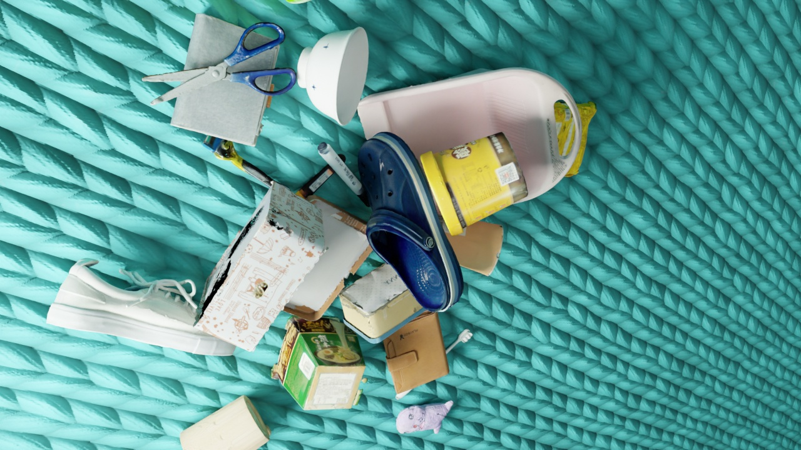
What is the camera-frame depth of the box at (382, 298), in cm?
85.8
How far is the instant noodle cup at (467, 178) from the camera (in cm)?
76.5
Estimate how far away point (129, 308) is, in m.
0.689
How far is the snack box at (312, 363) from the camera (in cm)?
86.6
